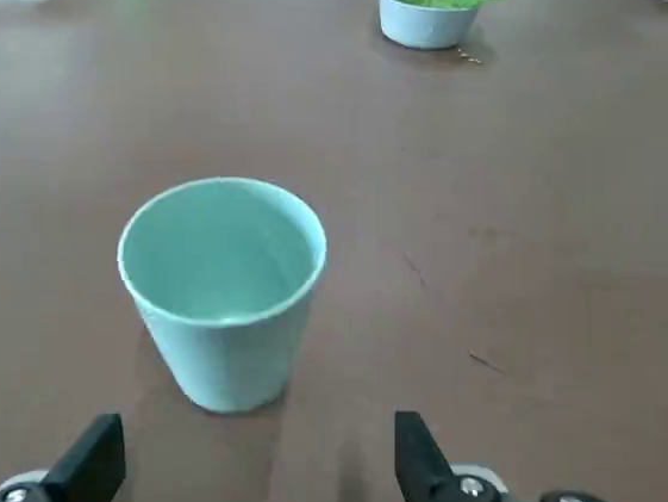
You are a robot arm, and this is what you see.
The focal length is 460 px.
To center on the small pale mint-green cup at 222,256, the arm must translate left.
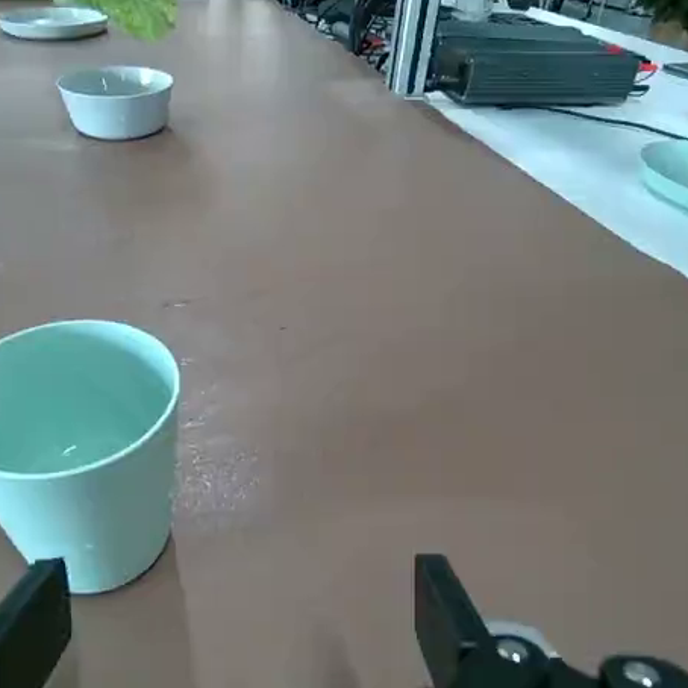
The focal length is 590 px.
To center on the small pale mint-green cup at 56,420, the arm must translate left.
